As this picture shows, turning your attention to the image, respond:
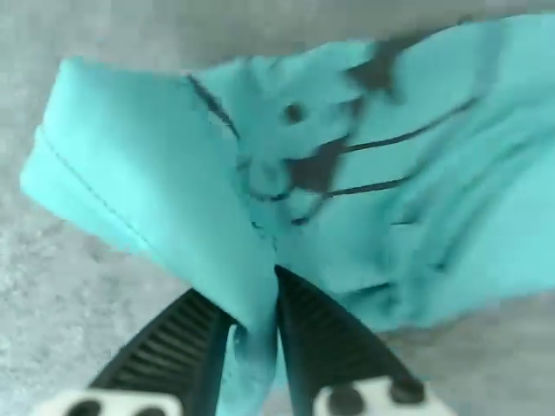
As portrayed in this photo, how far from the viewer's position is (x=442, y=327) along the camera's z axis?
0.21 metres

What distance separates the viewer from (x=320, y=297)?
0.12 metres

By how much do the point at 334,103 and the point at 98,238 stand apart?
130 mm

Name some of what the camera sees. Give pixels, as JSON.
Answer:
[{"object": "teal shirt", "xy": [173, 172]}]

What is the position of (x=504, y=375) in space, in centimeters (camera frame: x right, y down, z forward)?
(12.7, 9.3, 21.8)

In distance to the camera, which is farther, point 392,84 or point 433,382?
point 433,382

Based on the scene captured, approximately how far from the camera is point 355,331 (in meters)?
0.10

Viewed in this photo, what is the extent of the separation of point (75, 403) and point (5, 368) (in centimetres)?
19.3

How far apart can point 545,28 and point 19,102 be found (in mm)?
228

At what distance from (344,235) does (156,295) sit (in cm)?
10.3

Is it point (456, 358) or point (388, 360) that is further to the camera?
point (456, 358)

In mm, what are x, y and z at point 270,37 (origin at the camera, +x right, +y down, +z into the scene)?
(-2, -73, 169)

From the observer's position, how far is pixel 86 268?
20.0cm

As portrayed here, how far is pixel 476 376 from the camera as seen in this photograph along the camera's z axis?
0.717ft

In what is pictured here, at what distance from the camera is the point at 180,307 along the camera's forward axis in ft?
0.35

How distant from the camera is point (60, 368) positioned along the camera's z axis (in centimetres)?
21.7

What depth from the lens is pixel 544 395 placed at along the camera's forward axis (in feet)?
0.73

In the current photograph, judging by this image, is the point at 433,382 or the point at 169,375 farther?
the point at 433,382
